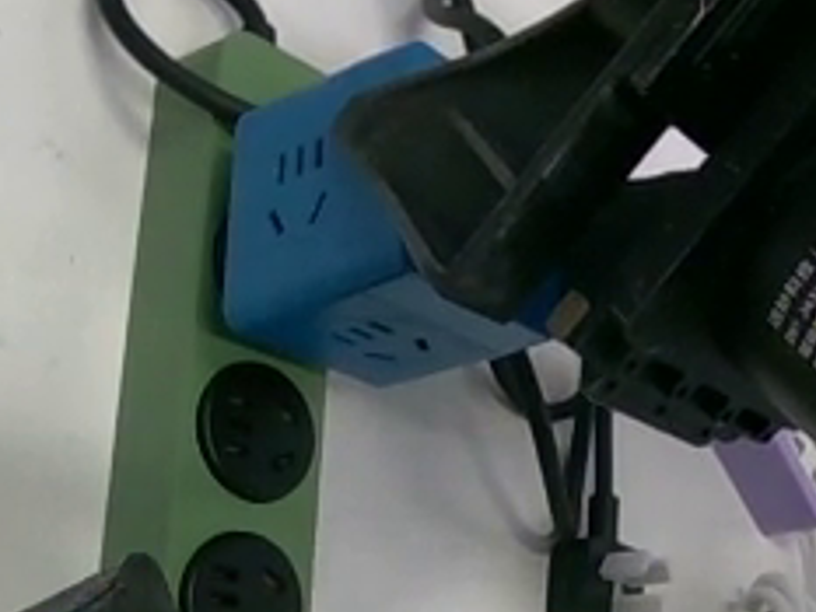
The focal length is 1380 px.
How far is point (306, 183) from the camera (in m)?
0.34
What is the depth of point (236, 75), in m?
0.37
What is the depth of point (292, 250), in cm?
33.7
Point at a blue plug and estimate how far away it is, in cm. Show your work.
Location: (313, 257)
Edges: (295, 93), (419, 375)
Size in pixels = sqrt((419 - 295)^2 + (375 - 93)^2) = 308 px
Physical size: about 7.9 cm
Distance from the camera = focal length * physical size / size in pixels = 1380 * 7.9 / 308 = 35.4 cm
